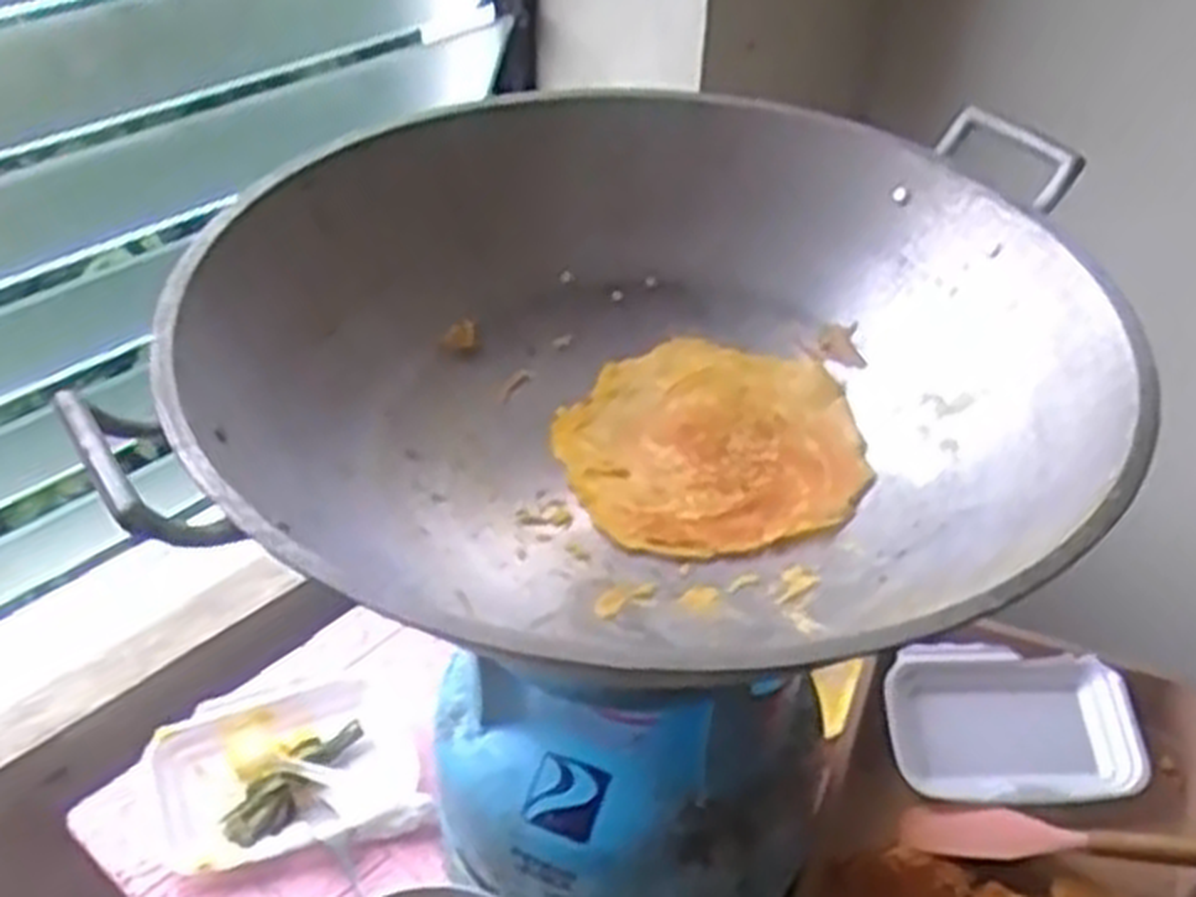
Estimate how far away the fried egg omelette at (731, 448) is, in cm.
68.6
